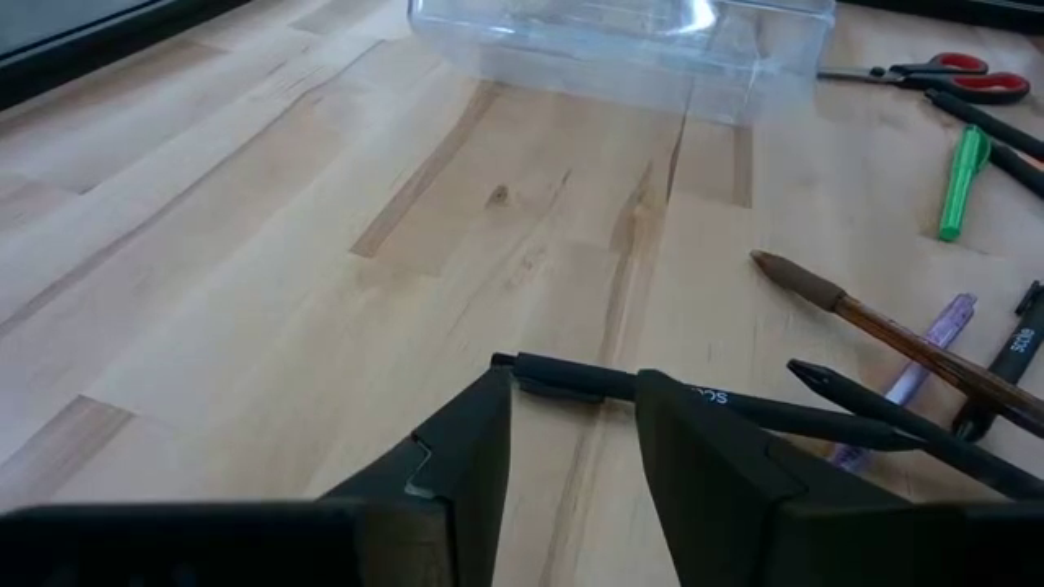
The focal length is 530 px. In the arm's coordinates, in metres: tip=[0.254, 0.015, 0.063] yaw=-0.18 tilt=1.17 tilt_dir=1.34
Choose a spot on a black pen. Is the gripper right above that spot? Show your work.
Black pen: at (973, 421)
Going straight down, the gripper lands at: (534, 536)
Offset right in the picture ≈ 0.164 m
Offset up in the picture ≈ 0.044 m
Picture right, in the arm's axes = (cos(yaw), sin(yaw)) = (cos(-0.18), sin(-0.18)) = (0.984, -0.179)
Picture up, in the arm's axes = (-sin(yaw), cos(yaw)) = (0.179, 0.984)
Move = offset right · picture right + offset up · picture up = 0.164 · (0.984, -0.179) + 0.044 · (0.179, 0.984) = (0.169, 0.014) m
New position = tip + move = (0.254, 0.015) + (0.169, 0.014) = (0.423, 0.029) m
Length of the move = √(0.169² + 0.014²) = 0.170 m
Lined up (within 0.02 m)? 0.170 ≥ 0.02, so no
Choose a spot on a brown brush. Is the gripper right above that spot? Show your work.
Brown brush: at (958, 372)
Going straight down, the gripper lands at: (534, 536)
Offset right in the picture ≈ 0.153 m
Offset up in the picture ≈ 0.054 m
Picture right, in the arm's axes = (cos(yaw), sin(yaw)) = (cos(-0.18), sin(-0.18)) = (0.984, -0.179)
Picture up, in the arm's axes = (-sin(yaw), cos(yaw)) = (0.179, 0.984)
Move = offset right · picture right + offset up · picture up = 0.153 · (0.984, -0.179) + 0.054 · (0.179, 0.984) = (0.160, 0.026) m
New position = tip + move = (0.254, 0.015) + (0.160, 0.026) = (0.414, 0.041) m
Length of the move = √(0.160² + 0.026²) = 0.162 m
Lined up (within 0.02 m)? 0.162 ≥ 0.02, so no
